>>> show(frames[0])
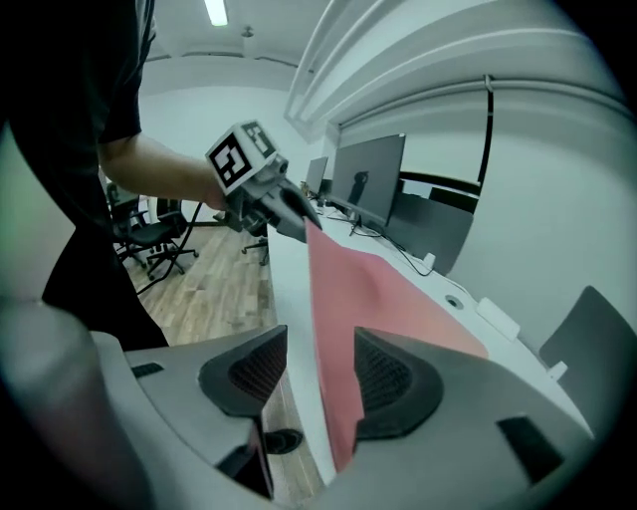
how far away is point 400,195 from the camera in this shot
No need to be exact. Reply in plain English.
It's roughly 642 mm from the lens.
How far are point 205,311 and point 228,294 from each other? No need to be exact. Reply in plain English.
Straight line: 258 mm.
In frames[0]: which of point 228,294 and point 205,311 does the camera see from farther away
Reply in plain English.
It would be point 228,294.
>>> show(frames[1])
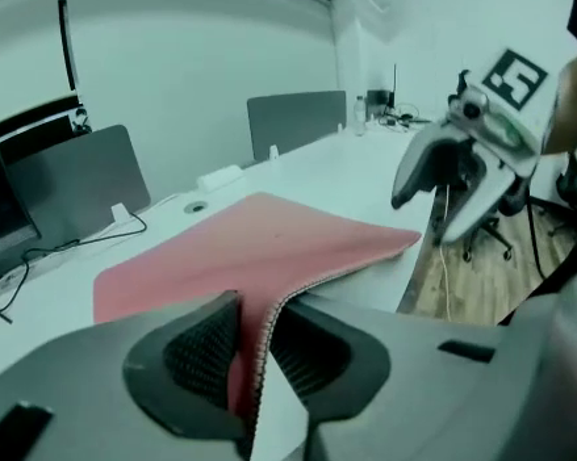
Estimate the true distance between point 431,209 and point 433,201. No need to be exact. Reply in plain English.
Roughly 38 mm.
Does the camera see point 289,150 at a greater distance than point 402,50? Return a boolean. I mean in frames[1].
False
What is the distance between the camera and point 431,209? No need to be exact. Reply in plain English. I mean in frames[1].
It's 429 mm away.
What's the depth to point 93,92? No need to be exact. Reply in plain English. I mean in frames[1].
Estimated at 368 mm.
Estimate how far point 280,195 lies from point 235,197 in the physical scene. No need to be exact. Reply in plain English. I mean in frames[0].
roughly 63 mm
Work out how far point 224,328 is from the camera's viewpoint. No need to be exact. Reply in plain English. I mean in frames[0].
I'd estimate 914 mm.
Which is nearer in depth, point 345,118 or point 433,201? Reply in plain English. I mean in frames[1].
Point 433,201 is closer.
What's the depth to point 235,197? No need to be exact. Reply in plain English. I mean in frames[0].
Close to 175 mm.
